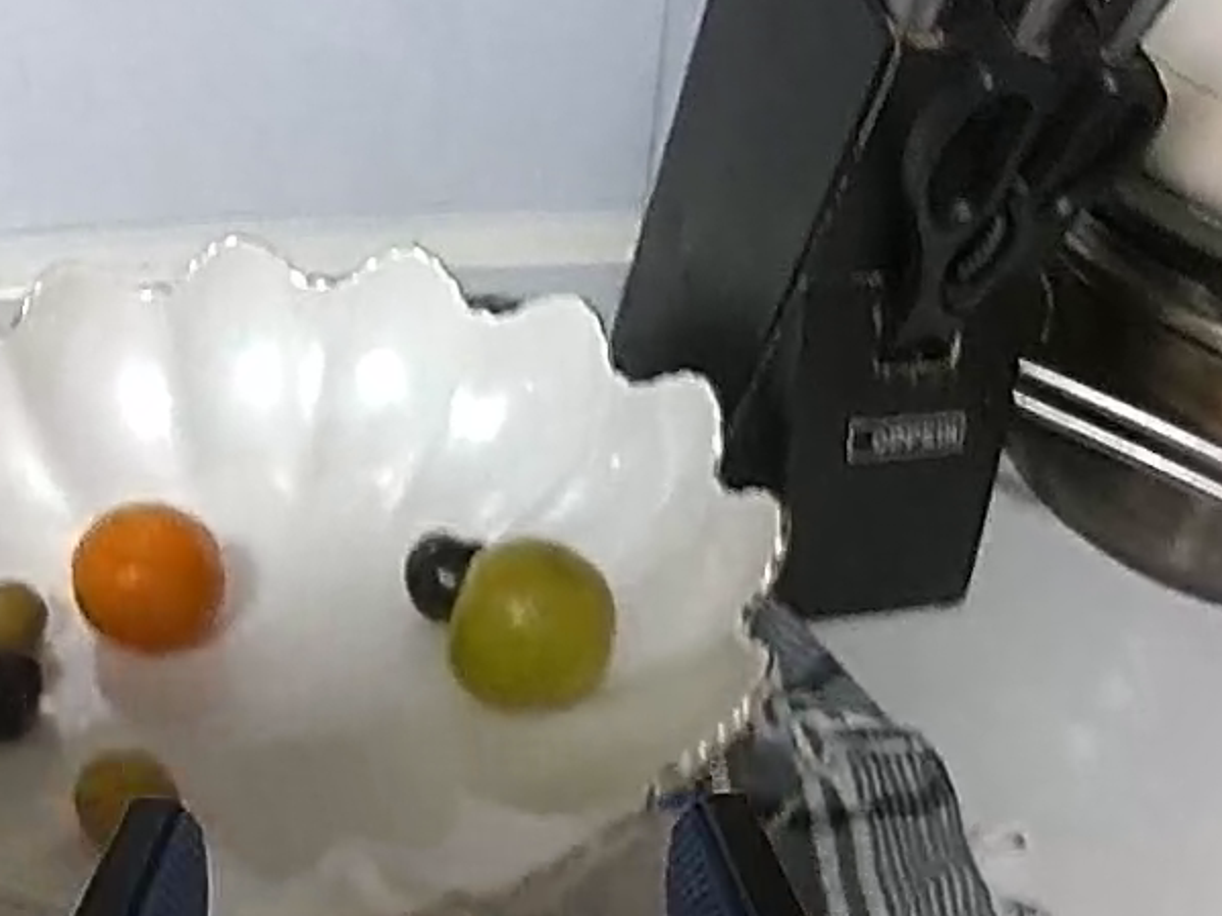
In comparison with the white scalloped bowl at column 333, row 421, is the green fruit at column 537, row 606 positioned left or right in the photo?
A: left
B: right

B

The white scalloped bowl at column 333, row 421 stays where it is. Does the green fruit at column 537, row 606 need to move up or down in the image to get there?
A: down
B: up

B

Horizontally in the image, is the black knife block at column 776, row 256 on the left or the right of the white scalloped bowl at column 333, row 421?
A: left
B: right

B

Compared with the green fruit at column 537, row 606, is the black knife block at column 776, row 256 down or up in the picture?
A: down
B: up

B

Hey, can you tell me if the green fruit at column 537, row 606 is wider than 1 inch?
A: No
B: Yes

B

